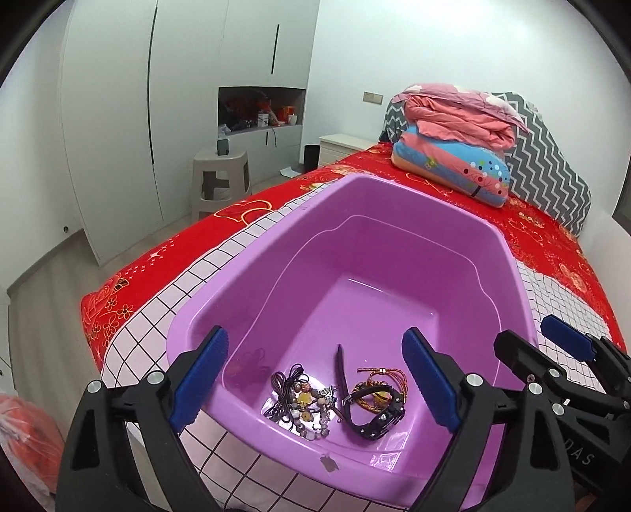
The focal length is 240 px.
[INFO] distance from camera to the purple plastic basin near (394,244) (mm): 380
[INFO] depth to the nightstand near (343,146) (mm): 1684
[INFO] 3D distance between the purple plastic basin near (394,244) and the nightstand near (343,146) (mm): 1565
[INFO] the surface at (178,97) distance from lens (mm): 993
[INFO] the surface at (242,456) distance to camera (mm): 200
